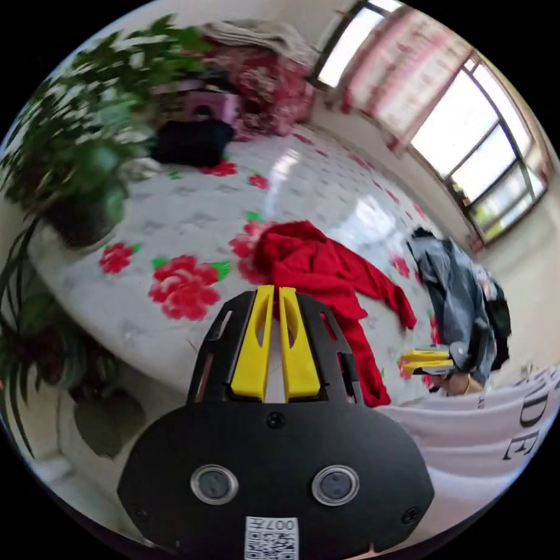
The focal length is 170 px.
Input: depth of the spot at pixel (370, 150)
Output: around 53.0 inches
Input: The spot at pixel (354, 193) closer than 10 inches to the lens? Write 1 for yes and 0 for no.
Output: 0
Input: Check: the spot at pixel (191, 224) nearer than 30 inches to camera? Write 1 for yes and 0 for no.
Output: 1
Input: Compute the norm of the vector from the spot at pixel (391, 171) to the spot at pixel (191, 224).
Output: around 82.2 inches
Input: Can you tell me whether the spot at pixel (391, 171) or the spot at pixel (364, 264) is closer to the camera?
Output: the spot at pixel (364, 264)
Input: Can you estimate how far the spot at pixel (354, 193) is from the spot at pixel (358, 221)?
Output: around 9.6 inches
